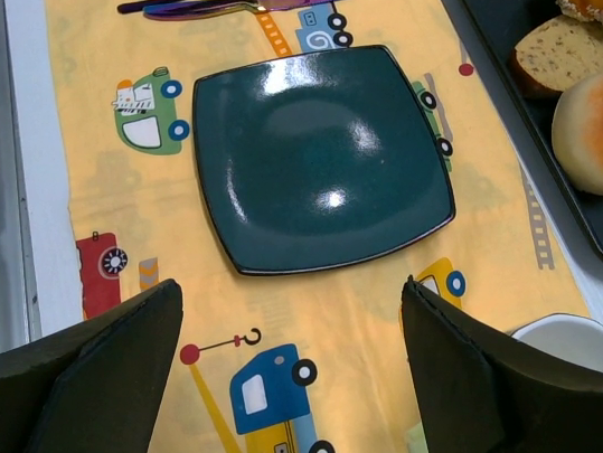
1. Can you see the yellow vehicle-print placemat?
yes
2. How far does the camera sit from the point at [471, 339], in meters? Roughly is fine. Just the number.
0.09
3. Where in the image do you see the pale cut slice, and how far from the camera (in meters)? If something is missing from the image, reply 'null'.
[566, 56], 0.38 meters
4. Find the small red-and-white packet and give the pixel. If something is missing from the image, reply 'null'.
null
